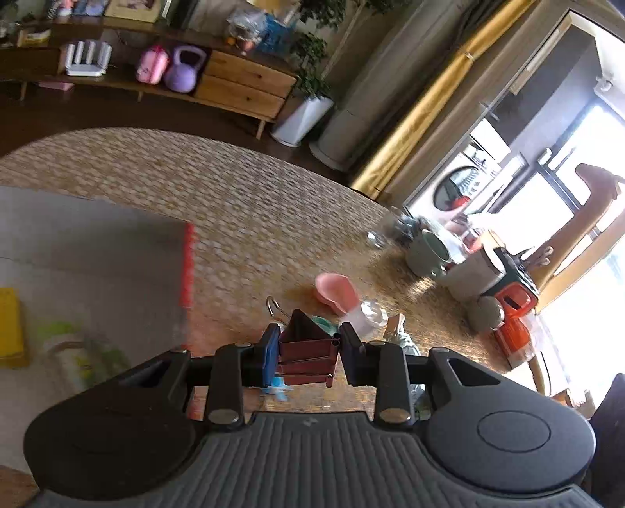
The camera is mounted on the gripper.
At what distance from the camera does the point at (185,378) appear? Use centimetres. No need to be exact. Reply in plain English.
The range from the camera to the point at (185,378) is 8 centimeters.
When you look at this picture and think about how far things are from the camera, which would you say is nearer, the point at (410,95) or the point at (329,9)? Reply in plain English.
From the camera's viewpoint, the closer of the point at (410,95) and the point at (329,9) is the point at (329,9).
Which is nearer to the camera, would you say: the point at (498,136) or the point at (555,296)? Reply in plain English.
Of the point at (555,296) and the point at (498,136), the one nearer the lens is the point at (555,296).
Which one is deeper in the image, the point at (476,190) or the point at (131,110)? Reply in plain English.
For the point at (131,110) versus the point at (476,190), the deeper object is the point at (476,190).
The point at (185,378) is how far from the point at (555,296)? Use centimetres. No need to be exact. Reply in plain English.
Taking depth into account, the point at (555,296) and the point at (185,378) are 160 centimeters apart.
